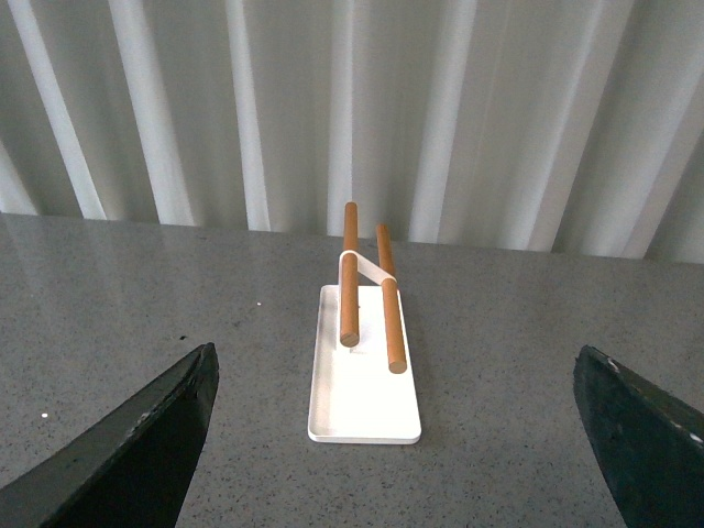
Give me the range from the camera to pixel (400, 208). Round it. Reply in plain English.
I'd estimate 0.74 m.
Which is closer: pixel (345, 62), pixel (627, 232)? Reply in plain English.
Pixel (345, 62), by the look of it.
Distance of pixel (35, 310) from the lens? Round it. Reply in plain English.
It's 0.55 m away.
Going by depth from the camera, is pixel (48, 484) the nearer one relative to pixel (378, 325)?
yes
